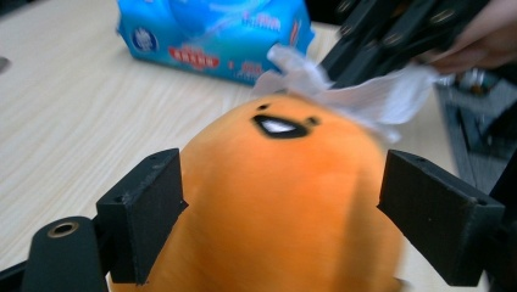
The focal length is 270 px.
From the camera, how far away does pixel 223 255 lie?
106mm

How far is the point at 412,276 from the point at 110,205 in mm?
196

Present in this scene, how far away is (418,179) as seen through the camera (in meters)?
0.078

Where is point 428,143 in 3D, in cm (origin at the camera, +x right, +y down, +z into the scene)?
(16.8, -0.3, 26.0)

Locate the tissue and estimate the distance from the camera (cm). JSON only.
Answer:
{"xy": [365, 101], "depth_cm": 13.1}

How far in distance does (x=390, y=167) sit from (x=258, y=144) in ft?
0.175

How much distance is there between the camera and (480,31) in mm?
155

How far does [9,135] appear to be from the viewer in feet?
0.791

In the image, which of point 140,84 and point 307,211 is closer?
point 307,211

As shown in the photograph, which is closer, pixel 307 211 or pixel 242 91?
pixel 307 211

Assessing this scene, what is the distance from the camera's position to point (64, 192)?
0.207 m

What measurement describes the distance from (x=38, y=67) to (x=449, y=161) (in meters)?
0.454

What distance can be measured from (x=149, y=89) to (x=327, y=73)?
0.219m

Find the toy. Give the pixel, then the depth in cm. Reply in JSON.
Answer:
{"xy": [287, 201], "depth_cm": 10.7}

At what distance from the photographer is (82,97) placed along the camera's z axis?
277 mm

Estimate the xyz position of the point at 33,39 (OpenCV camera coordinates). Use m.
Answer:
(-0.297, -0.141, 0.347)

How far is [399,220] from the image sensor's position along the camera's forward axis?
3.40 inches

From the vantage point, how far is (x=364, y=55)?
0.445 ft

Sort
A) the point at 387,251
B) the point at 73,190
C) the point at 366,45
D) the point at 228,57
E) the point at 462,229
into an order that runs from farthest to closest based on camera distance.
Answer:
the point at 228,57 → the point at 73,190 → the point at 366,45 → the point at 387,251 → the point at 462,229
